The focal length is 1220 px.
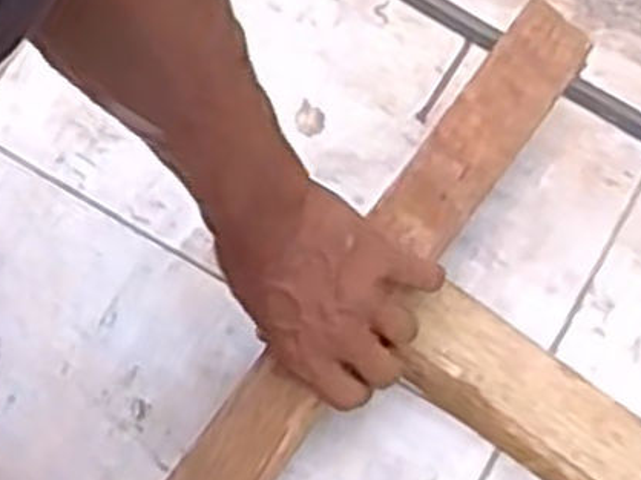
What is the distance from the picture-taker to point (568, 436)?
71.7cm

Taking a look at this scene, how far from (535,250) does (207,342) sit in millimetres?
222

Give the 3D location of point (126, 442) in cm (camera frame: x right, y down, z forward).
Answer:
(-11.6, 12.1, 72.1)

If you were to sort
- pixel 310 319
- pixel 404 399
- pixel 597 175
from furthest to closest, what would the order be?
pixel 597 175 → pixel 404 399 → pixel 310 319

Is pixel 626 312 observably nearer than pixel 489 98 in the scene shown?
No

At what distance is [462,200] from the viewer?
68.2cm

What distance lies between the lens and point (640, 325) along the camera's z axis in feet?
2.60

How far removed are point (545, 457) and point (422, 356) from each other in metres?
0.09

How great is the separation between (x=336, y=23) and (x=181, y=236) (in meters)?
0.19

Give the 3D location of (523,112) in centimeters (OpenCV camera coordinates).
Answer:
(11.2, -7.0, 69.5)

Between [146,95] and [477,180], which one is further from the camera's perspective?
[477,180]

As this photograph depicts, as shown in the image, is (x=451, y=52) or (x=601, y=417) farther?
(x=451, y=52)

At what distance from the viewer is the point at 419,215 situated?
0.68 m

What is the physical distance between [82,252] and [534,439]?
0.978 feet

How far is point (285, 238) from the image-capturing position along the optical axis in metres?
0.57

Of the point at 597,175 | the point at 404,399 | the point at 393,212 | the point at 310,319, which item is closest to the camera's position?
the point at 310,319

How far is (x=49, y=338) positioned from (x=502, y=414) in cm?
27.6

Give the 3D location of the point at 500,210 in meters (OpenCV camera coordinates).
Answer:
(0.117, -0.019, 0.810)

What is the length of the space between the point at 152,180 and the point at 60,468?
19.5cm

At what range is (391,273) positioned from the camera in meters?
0.64

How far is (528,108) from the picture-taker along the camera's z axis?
696mm

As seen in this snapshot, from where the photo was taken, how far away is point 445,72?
844 millimetres

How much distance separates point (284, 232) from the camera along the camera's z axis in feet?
1.85
